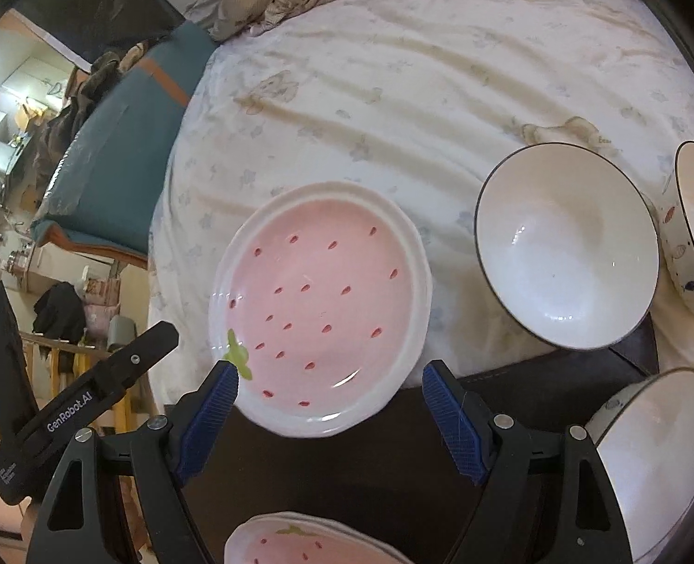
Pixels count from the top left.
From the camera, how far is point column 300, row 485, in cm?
about 18.5 centimetres

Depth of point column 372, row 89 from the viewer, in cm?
about 25.0 centimetres

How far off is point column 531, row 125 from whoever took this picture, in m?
about 0.166 metres

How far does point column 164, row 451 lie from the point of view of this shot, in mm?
about 56 millimetres

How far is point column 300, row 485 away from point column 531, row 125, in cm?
about 34.2 centimetres

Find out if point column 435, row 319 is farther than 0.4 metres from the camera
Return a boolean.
false

